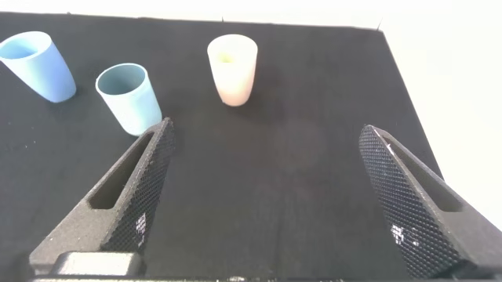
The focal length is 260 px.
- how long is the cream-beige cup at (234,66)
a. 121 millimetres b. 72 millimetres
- a
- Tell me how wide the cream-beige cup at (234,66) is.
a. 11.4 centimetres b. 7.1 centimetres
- b
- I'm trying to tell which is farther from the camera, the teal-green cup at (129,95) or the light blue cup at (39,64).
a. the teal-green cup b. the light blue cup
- b
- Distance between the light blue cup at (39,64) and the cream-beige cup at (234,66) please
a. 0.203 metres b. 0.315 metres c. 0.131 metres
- b
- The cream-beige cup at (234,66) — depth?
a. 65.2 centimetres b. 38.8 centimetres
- b
